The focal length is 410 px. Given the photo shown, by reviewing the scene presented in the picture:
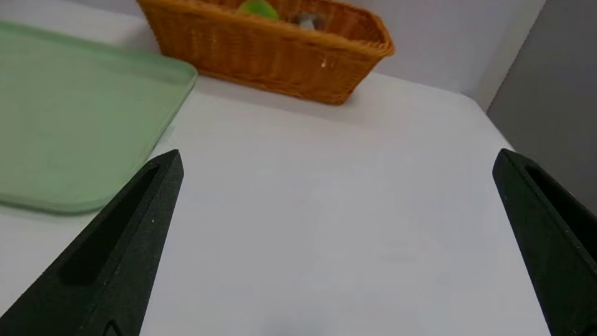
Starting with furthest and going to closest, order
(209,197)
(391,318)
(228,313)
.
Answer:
(209,197)
(391,318)
(228,313)

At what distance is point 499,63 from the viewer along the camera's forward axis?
2.062ft

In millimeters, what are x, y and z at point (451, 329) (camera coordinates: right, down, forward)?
(98, 103, 253)

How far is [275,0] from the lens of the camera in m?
0.568

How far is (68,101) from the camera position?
37.0cm

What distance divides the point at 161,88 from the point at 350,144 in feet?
0.680

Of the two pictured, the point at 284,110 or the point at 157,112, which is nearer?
the point at 157,112

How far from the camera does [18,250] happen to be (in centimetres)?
23.3

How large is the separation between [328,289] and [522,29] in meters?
0.544

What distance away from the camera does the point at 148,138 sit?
13.81 inches

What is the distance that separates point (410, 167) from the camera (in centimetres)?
41.5

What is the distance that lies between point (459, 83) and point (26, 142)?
58.4 cm

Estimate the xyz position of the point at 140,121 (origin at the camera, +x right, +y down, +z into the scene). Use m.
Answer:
(-0.143, -0.042, 0.370)

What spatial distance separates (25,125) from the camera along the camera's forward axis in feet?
1.076

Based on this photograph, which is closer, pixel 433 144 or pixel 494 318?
pixel 494 318

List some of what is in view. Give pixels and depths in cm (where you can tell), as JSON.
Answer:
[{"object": "tray", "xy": [23, 115], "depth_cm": 33.8}, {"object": "orange basket", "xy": [268, 52], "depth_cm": 44.7}, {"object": "lime", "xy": [258, 9]}]

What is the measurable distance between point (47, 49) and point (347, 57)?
32.6 centimetres

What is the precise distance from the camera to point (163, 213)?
0.341 ft
